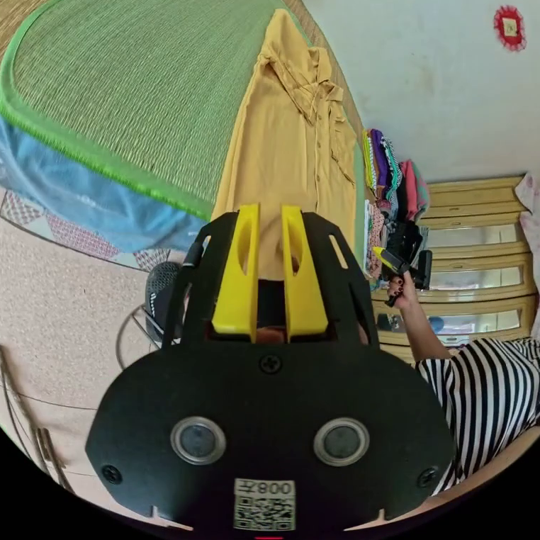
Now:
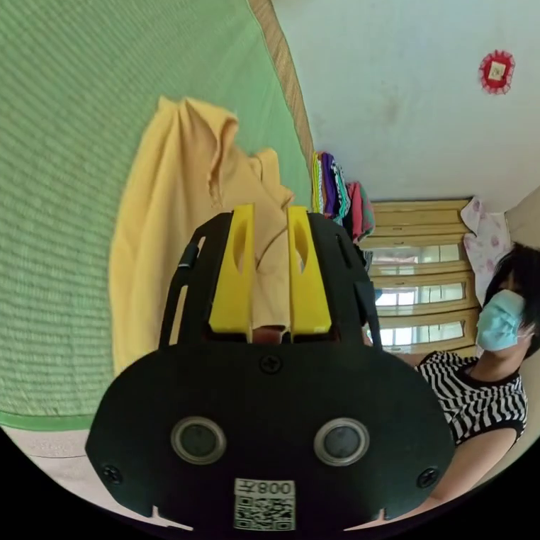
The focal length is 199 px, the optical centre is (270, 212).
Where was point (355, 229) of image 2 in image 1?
[410, 206]
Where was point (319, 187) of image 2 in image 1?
[370, 161]
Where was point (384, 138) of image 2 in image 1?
[427, 111]
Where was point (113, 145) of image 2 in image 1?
[219, 74]
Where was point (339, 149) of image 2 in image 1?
[387, 124]
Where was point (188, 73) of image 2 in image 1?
[254, 47]
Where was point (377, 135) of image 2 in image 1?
[420, 107]
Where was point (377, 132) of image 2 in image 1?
[419, 104]
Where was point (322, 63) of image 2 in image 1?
[355, 45]
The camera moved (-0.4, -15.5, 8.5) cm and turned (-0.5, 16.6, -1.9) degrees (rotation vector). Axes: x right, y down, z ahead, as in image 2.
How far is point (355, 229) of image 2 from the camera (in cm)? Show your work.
Match in image 1: (410, 206)
Lens distortion: too large to triangulate
Depth by eye ≈ 136.8 cm
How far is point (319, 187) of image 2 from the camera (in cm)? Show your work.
Match in image 1: (370, 161)
Lens distortion: too large to triangulate
Depth by eye ≈ 113.1 cm
